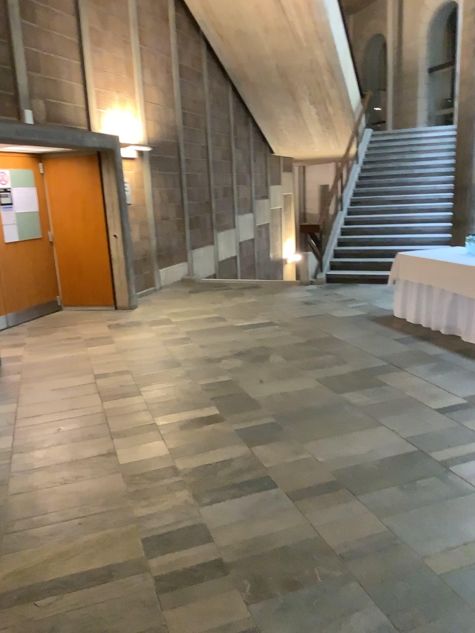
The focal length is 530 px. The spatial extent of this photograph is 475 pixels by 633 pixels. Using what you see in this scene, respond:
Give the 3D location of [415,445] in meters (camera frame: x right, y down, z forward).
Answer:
(1.05, 0.77, 3.13)

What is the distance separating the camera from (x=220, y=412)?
3719 mm

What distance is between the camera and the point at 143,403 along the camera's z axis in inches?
155

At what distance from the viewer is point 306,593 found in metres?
2.04

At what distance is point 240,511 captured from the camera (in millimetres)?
2574

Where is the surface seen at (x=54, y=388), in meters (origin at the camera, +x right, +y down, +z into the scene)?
(-1.51, 0.60, 4.32)

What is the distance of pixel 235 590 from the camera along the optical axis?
207 centimetres

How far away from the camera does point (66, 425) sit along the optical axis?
3.62 m

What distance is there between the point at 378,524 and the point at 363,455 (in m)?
0.64

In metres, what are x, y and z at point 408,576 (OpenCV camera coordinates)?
(0.68, 1.04, 2.11)

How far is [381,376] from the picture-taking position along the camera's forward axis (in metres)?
4.30

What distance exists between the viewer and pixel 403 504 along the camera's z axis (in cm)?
256

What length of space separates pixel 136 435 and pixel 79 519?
0.89 meters

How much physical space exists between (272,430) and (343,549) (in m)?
1.20

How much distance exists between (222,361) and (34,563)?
2.74 meters

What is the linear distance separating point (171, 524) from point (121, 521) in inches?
9.7

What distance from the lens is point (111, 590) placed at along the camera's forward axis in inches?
82.6
